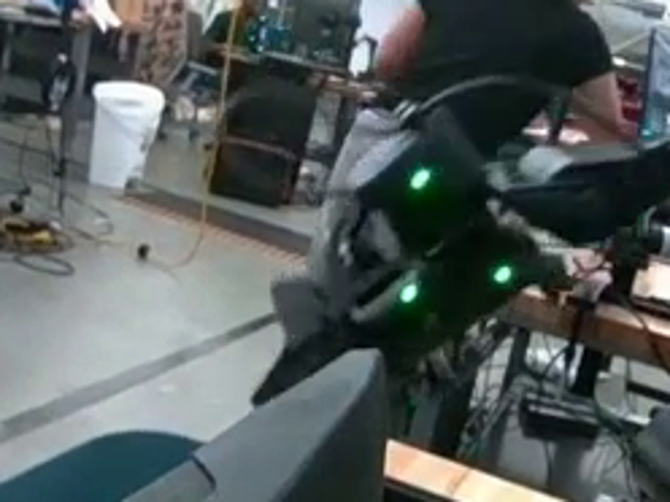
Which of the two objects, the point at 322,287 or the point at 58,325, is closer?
the point at 322,287

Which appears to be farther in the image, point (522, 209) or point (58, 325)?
point (58, 325)

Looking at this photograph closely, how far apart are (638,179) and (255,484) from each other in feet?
1.70

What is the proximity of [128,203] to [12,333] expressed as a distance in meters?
2.10

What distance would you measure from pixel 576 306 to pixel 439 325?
3.821 ft

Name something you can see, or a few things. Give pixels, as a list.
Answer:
- person (501, 22)

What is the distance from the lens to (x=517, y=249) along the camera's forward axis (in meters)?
0.55

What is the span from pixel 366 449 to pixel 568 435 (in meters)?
2.76

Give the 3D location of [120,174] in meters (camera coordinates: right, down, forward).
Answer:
(-1.200, -0.445, 5.334)

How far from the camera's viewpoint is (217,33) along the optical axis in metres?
5.50

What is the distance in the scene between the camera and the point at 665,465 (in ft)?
2.04

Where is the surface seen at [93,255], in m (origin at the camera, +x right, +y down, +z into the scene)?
(-1.088, 0.018, 4.310)

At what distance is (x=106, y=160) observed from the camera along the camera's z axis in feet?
17.44

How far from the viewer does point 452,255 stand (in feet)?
1.81

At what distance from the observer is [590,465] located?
8.605ft

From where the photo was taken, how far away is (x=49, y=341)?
10.724 ft

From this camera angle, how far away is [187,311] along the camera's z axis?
3815 millimetres
